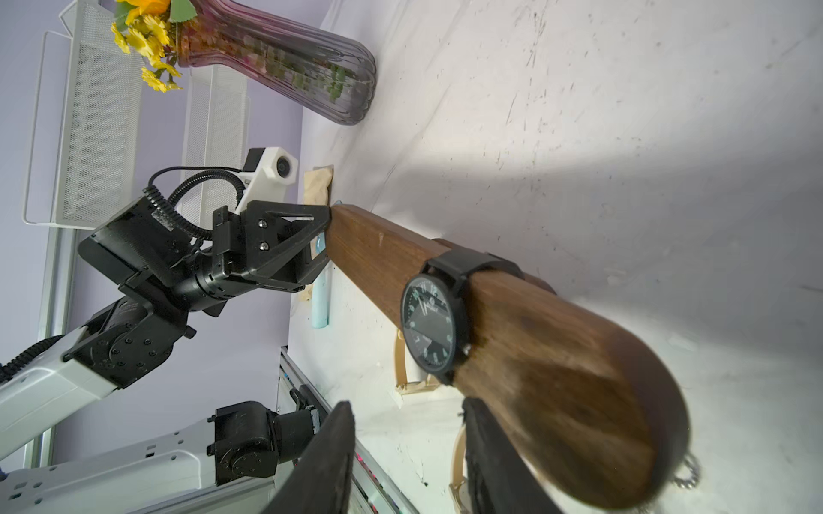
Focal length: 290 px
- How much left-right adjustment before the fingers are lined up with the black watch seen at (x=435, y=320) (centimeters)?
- About 1.2 cm right.
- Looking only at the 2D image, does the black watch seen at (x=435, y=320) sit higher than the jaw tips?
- Yes.
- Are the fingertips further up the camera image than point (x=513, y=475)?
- Yes.
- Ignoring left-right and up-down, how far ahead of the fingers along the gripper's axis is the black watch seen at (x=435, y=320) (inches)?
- Still 1.4 in.
